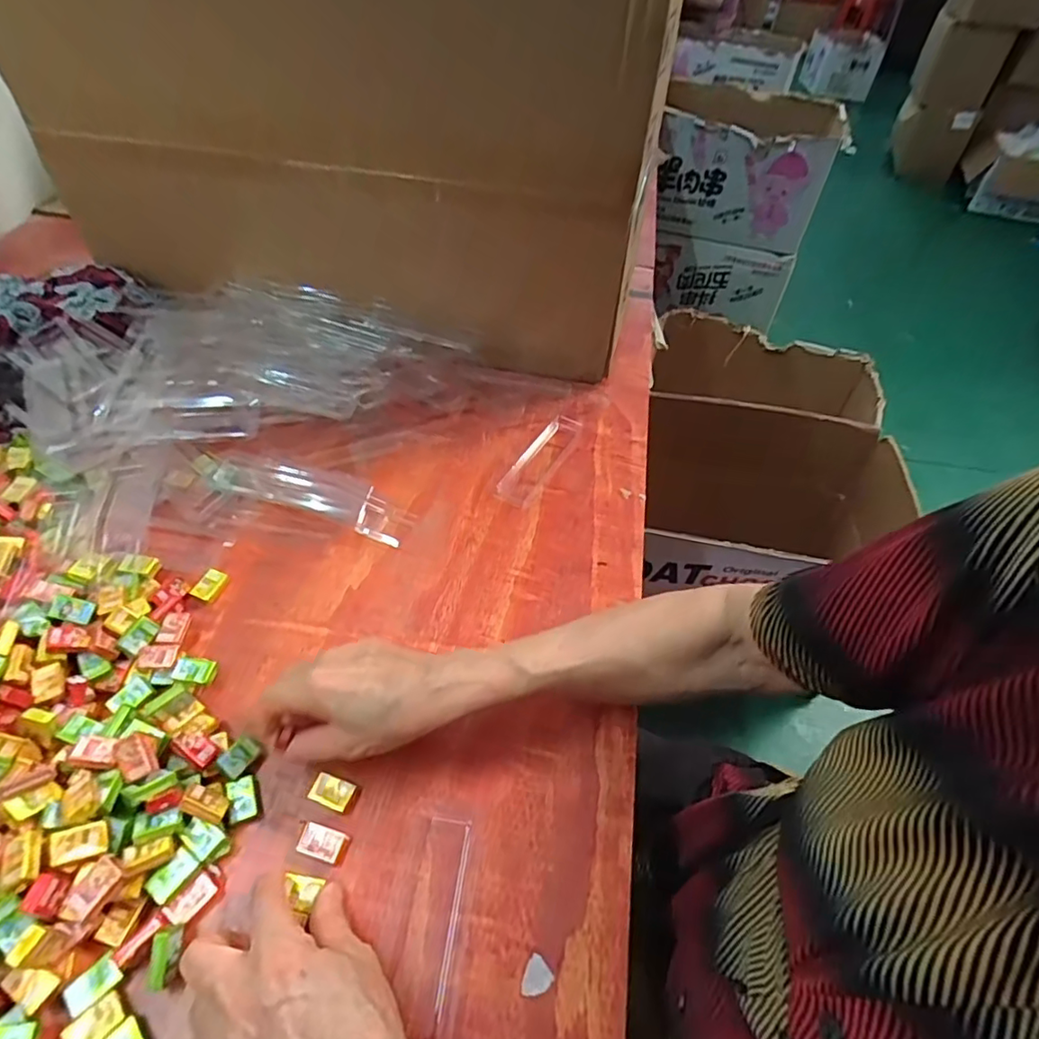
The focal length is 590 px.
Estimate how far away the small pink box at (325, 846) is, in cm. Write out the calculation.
Edges: (299, 835), (344, 852)
Real size ~ 2.8 cm
Size in pixels = sqrt((344 - 299)**2 + (852 - 835)**2) = 48 px
Depth = focal length * real size / size in pixels = 590 * 2.8 / 48 = 34.4 cm
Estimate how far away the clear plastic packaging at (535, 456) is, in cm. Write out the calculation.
Edges: (574, 419), (507, 501)
Real size ~ 10.4 cm
Size in pixels = sqrt((574 - 507)**2 + (501 - 419)**2) = 106 px
Depth = focal length * real size / size in pixels = 590 * 10.4 / 106 = 57.9 cm
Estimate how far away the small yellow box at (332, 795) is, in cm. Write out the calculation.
Edges: (311, 784), (353, 802)
Real size ~ 2.9 cm
Size in pixels = sqrt((353 - 311)**2 + (802 - 784)**2) = 46 px
Depth = focal length * real size / size in pixels = 590 * 2.9 / 46 = 37.2 cm
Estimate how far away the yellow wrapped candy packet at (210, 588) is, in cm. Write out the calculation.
Edges: (222, 572), (197, 600)
Real size ~ 3.0 cm
Size in pixels = sqrt((222 - 197)**2 + (600 - 572)**2) = 38 px
Depth = focal length * real size / size in pixels = 590 * 3.0 / 38 = 46.6 cm
